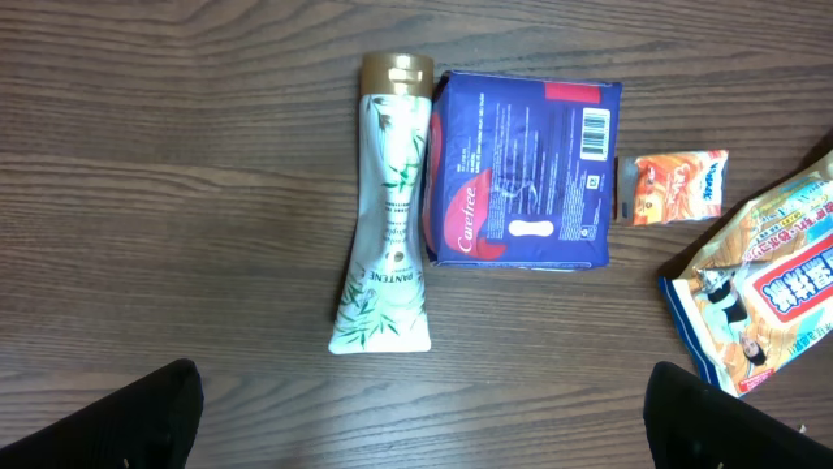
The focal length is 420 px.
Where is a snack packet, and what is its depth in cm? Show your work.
Location: (669, 188)
Edges: (669, 154), (675, 219)
Apparent span = sqrt((675 - 669)^2 + (219 - 154)^2) = 65 px
Real span: about 4.8 cm
Depth = focal length * real span / apparent span = 420 * 4.8 / 65 = 31.0 cm
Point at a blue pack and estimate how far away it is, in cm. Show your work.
Location: (518, 180)
Edges: (513, 266), (527, 78)
Apparent span = sqrt((527 - 513)^2 + (266 - 78)^2) = 189 px
Real span: about 12.0 cm
Depth = focal length * real span / apparent span = 420 * 12.0 / 189 = 26.7 cm
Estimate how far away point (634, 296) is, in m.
0.35
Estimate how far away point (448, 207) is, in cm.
27.0
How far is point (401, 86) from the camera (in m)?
0.26
